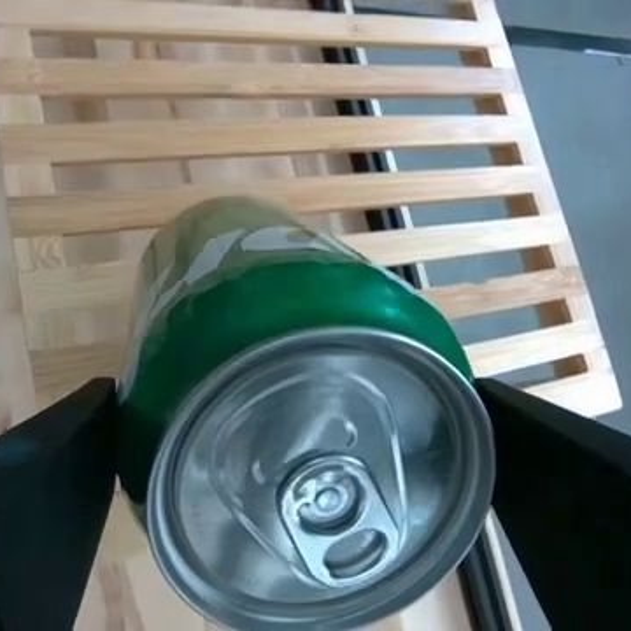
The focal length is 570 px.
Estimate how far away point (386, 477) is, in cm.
8.6
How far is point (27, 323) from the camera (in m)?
0.187
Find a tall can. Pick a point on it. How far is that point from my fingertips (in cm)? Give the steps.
Where the fingertips would meet: pixel (312, 408), depth: about 10.9 cm
Tall can: pixel (307, 453), depth: about 8.2 cm
Ahead = object depth - fingertip depth = 8.2 - 10.9 = -2.7 cm
Right of the fingertips: about -0.3 cm
Down from the fingertips: about 0.2 cm
Distance = sqrt(ahead^2 + right^2 + down^2) = sqrt((-2.7)^2 + (-0.3)^2 + 0.2^2) = 2.7 cm
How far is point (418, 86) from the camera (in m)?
0.268
